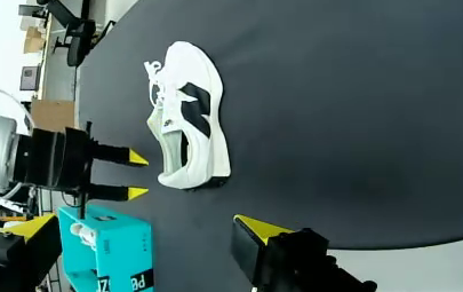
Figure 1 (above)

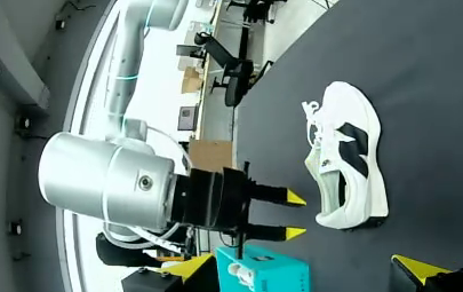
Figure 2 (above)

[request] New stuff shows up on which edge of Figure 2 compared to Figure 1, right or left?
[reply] left
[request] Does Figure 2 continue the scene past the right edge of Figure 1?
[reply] no
